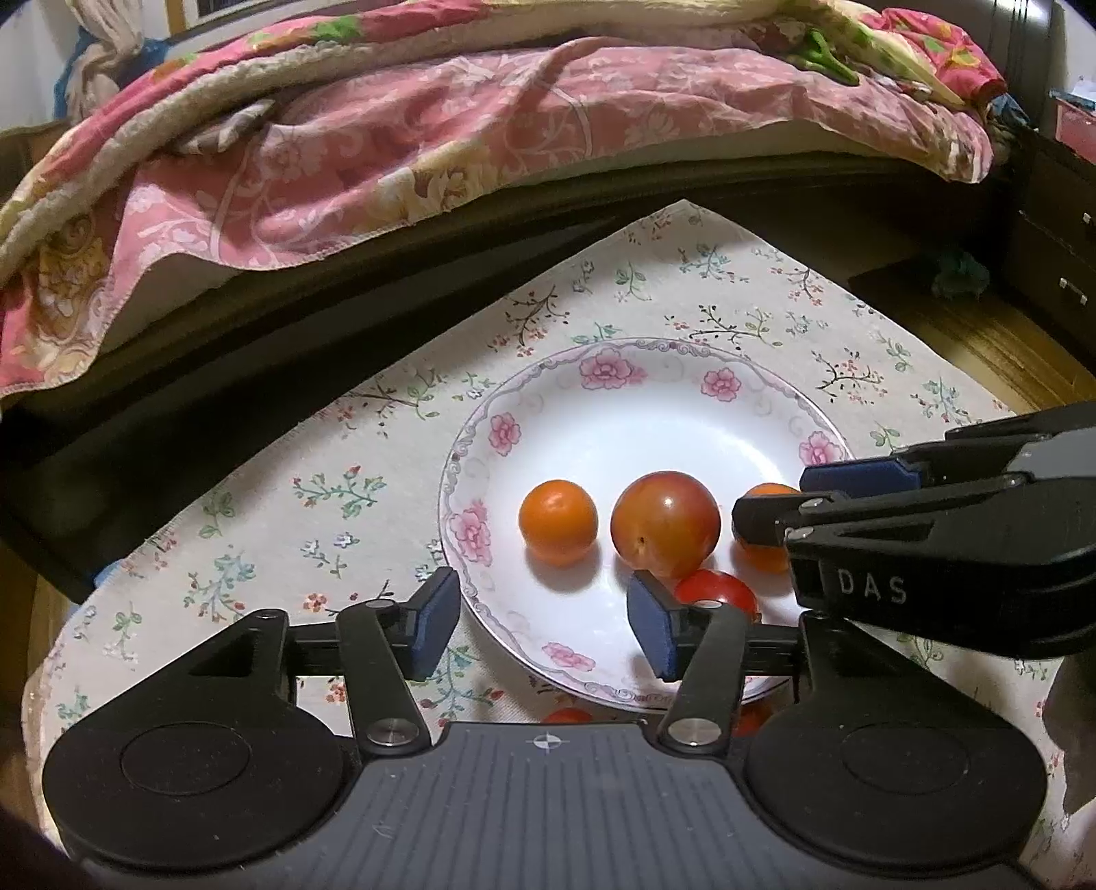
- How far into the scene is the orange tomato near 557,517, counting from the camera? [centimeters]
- The camera is 19.5 centimeters from the orange tomato near 557,517.
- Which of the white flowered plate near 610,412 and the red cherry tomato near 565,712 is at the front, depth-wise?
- That's the red cherry tomato.
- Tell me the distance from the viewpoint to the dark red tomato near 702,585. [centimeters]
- I'd say 17.6 centimeters.
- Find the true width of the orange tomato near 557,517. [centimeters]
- The orange tomato near 557,517: about 3.0 centimeters.
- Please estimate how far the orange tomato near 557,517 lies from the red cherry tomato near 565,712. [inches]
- roughly 2.9 inches
